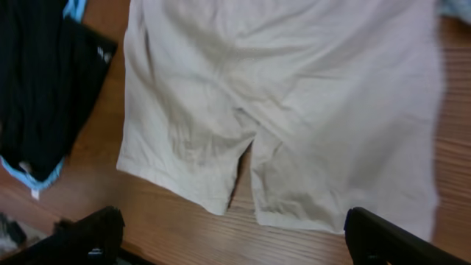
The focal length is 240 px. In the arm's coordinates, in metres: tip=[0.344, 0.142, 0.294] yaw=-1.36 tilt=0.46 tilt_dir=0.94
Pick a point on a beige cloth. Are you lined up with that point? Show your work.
Beige cloth: at (305, 76)
Where the gripper would land: (294, 137)
Offset right in the picture ~ 0.013 m
Offset up in the picture ~ 0.096 m
Picture right, in the arm's axes = (cos(yaw), sin(yaw)) = (cos(-1.36), sin(-1.36)) = (0.209, -0.978)
Picture up, in the arm's axes = (-sin(yaw), cos(yaw)) = (0.978, 0.209)
Move = offset right * picture right + offset up * picture up = 0.013 * (0.209, -0.978) + 0.096 * (0.978, 0.209) = (0.097, 0.007) m
New position = tip + move = (0.344, 0.142) + (0.097, 0.007) = (0.441, 0.149) m
Distance to move = sqrt(0.097**2 + 0.007**2) = 0.097 m
Lined up (within 0.02 m)? 0.097 >= 0.02, so no
